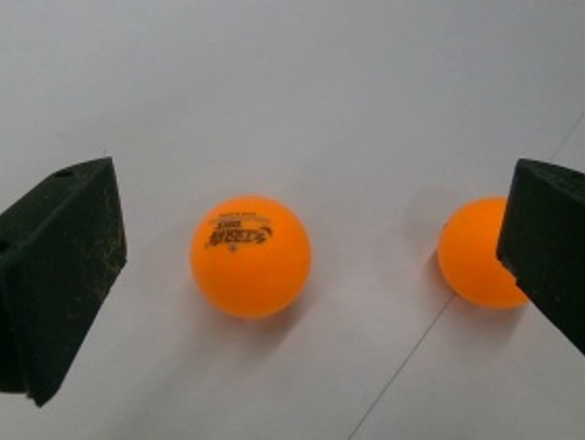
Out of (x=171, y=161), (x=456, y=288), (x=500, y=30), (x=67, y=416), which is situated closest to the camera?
(x=67, y=416)

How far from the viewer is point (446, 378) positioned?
16.1cm

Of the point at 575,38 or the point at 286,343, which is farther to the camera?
the point at 575,38

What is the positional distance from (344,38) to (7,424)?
0.220 meters

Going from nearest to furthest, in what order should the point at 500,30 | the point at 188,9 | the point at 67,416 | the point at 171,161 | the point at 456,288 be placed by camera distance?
1. the point at 67,416
2. the point at 456,288
3. the point at 171,161
4. the point at 188,9
5. the point at 500,30

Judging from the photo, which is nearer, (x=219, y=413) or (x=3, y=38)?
(x=219, y=413)

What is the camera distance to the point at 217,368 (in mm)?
150

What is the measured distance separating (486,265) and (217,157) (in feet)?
0.366

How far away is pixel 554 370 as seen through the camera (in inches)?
6.65

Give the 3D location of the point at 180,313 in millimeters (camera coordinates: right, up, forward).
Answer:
(-39, -33, 157)

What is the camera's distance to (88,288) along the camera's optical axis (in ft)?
0.271

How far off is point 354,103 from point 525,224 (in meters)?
0.138

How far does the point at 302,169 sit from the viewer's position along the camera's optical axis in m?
0.194

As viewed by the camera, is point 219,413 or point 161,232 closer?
point 219,413

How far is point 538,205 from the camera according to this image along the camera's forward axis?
0.089m

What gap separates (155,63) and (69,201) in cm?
15.2

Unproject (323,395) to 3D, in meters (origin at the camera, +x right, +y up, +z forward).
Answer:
(0.010, -0.059, 0.152)

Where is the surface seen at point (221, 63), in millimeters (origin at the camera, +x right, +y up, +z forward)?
(-34, 75, 216)

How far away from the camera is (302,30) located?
0.772ft

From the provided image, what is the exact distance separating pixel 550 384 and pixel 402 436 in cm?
6.1

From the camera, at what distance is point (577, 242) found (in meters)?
0.080

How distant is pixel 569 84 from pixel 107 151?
24.1 centimetres

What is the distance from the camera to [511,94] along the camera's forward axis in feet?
0.778
